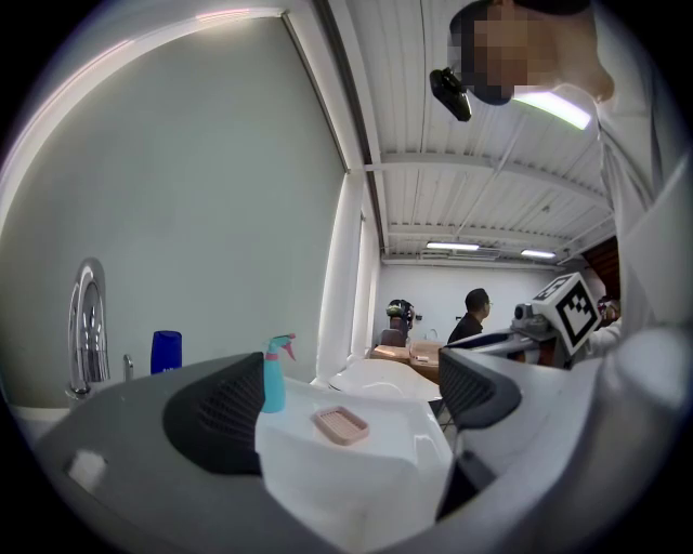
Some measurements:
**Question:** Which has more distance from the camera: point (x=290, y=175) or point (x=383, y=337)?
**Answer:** point (x=383, y=337)

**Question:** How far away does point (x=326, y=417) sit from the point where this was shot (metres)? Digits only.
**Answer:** 0.33

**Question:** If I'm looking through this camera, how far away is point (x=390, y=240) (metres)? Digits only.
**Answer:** 3.69

